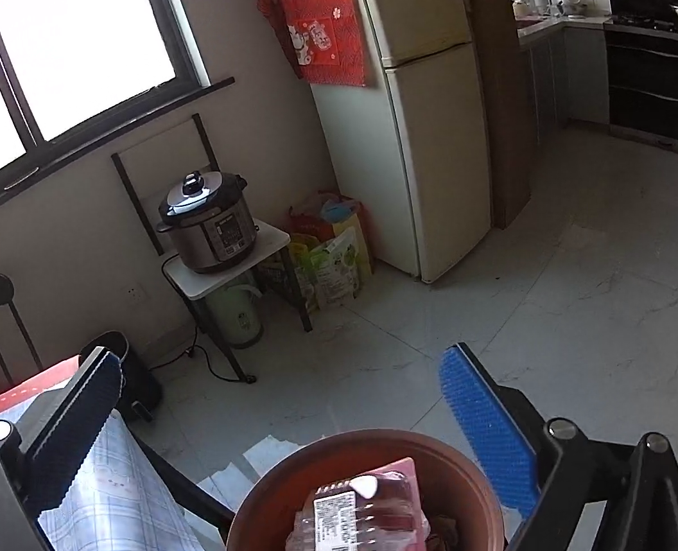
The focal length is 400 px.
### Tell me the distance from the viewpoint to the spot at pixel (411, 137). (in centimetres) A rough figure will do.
Its depth is about 120 cm.

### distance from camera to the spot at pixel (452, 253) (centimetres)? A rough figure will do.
Approximately 159 cm.

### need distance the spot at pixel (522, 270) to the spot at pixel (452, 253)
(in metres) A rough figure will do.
About 0.32 m apart.

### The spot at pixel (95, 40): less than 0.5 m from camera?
no

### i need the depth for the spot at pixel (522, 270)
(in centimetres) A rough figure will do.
Estimated at 153 cm.

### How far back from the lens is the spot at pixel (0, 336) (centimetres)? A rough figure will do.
Close to 107 cm.

